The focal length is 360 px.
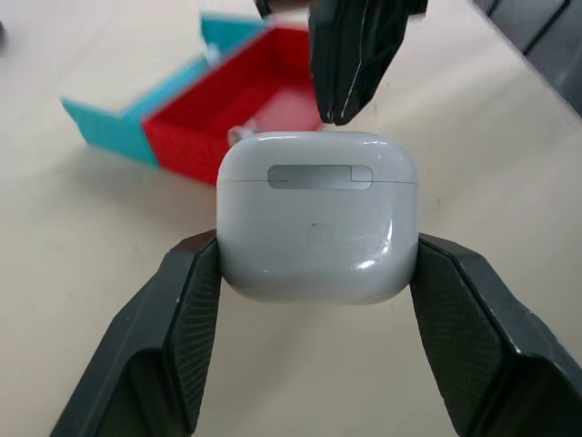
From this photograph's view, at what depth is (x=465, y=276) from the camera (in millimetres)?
71

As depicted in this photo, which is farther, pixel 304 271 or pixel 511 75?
pixel 511 75

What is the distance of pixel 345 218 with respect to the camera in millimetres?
88

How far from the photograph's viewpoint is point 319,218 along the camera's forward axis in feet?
0.290

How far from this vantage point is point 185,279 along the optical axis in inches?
2.80

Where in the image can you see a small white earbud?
(237, 135)

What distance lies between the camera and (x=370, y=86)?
127 millimetres

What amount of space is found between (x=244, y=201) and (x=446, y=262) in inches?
1.95

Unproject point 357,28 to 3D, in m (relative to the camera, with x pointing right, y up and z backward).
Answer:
(0.022, 0.063, -0.117)

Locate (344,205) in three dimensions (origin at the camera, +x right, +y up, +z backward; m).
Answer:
(0.013, 0.004, -0.089)

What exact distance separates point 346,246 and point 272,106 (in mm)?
250

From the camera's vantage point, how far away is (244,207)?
90 millimetres

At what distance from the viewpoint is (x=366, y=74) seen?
0.124 meters

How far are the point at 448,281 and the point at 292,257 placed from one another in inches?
1.40

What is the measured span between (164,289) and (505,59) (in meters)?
0.418

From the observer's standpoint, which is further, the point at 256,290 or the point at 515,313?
the point at 256,290

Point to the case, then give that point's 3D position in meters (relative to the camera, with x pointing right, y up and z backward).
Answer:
(316, 217), at (0.006, 0.001, -0.088)

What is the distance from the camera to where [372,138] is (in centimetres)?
9.1

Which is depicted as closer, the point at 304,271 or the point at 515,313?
the point at 515,313
